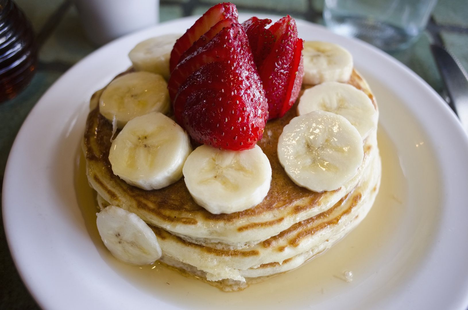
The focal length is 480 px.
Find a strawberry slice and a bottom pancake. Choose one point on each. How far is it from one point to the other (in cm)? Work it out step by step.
Strawberry slice: at (221, 93), depth ≈ 18.4 cm
Bottom pancake: at (273, 248), depth ≈ 19.7 cm
Difference across the image ≈ 6.5 cm
Depth difference = 19.7 - 18.4 = 1.3 cm
Total distance = √(difference across the image² + depth difference²) = √(6.5² + 1.3²) = 6.6 cm
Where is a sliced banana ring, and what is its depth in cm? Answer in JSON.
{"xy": [228, 178], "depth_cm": 18.6}
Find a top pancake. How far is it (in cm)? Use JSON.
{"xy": [197, 218], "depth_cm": 18.7}
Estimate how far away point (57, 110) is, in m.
0.244
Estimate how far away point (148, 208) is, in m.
0.192
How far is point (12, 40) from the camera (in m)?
0.265
